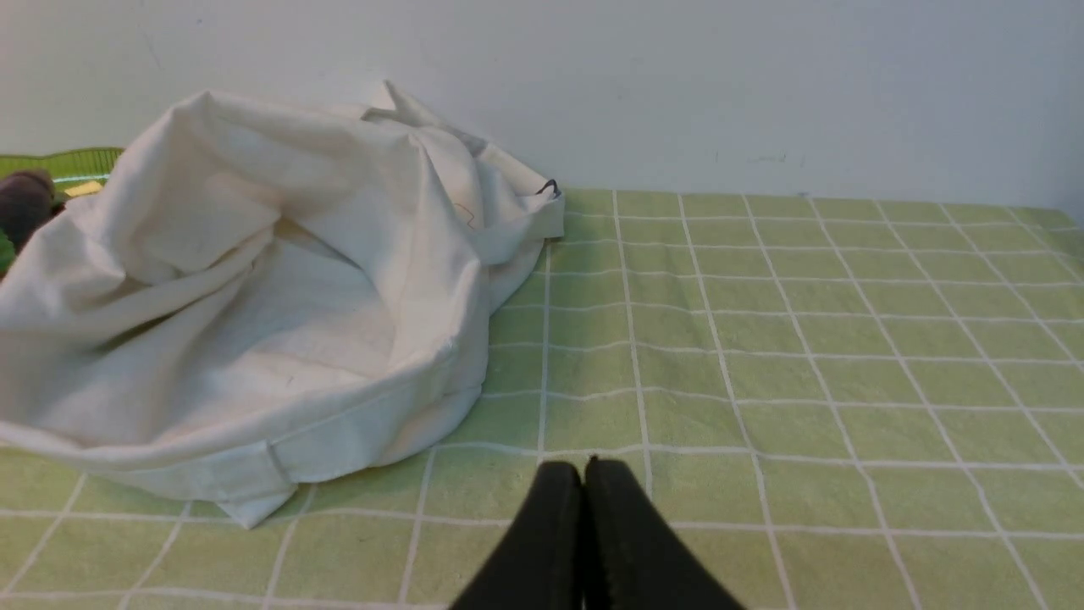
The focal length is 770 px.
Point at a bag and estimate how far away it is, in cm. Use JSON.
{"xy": [254, 287], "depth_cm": 39.4}
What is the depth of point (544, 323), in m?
0.408
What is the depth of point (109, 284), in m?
0.290
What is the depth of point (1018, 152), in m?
0.511
